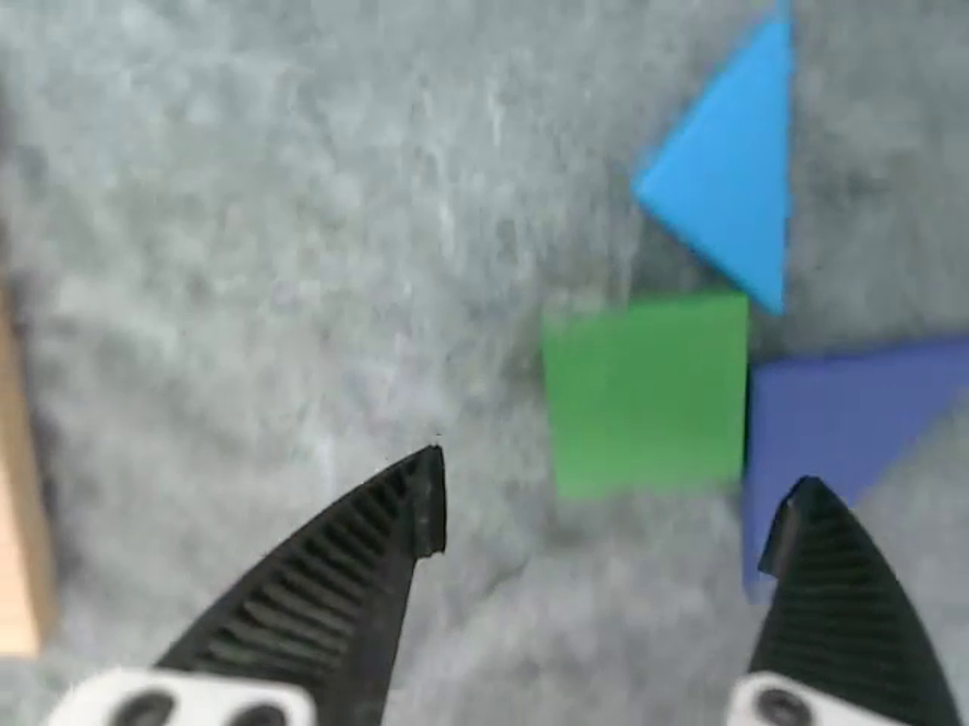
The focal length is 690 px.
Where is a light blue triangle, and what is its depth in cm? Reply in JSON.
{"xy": [733, 176], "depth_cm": 11.6}
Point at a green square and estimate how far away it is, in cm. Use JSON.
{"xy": [650, 394], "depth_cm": 12.9}
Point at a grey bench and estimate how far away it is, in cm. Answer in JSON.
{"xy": [229, 229], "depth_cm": 12.5}
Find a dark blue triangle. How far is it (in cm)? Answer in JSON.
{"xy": [848, 416], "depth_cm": 13.3}
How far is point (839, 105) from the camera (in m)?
0.118
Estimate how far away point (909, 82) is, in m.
0.117
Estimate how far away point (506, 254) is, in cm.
12.7
